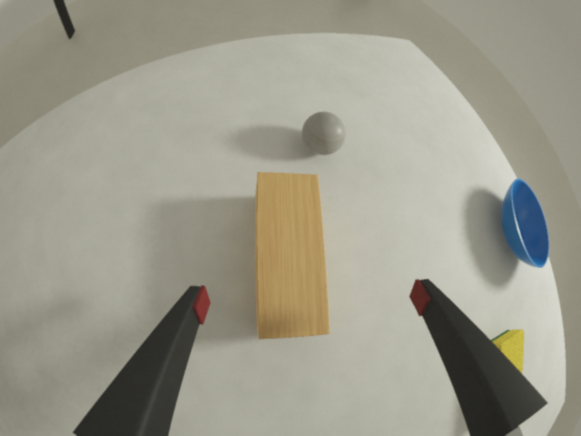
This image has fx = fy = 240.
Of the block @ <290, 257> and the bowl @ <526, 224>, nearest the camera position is the block.
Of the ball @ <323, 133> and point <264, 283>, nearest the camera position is point <264, 283>.
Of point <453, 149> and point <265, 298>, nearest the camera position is point <265, 298>.
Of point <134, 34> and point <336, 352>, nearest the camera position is point <336, 352>.
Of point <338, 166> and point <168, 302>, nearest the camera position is point <168, 302>.
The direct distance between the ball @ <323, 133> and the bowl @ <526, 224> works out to 0.354 m.
